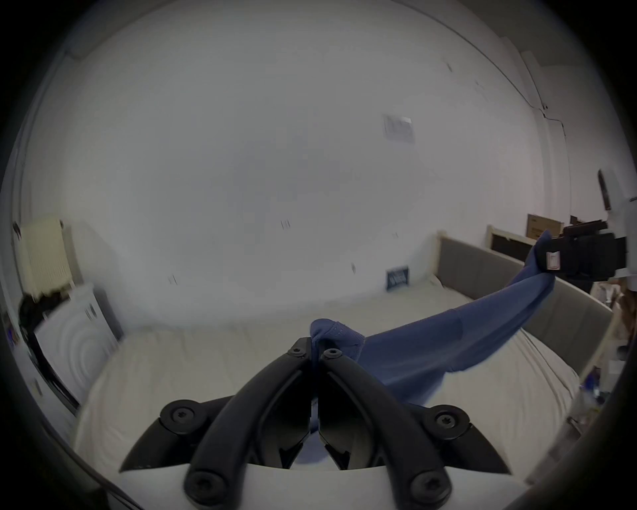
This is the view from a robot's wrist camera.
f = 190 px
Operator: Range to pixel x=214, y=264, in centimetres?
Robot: Roughly 81.9 centimetres from the viewpoint.
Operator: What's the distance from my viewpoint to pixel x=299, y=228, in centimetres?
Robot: I'd estimate 88.0 centimetres.
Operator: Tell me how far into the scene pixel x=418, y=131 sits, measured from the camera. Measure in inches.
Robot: Close to 34.7 inches.
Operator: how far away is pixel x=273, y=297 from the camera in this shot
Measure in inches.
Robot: I'd estimate 37.1 inches.
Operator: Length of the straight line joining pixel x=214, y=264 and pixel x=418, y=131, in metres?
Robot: Around 1.356 metres, point to point.
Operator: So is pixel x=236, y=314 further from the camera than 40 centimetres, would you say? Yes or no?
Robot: Yes
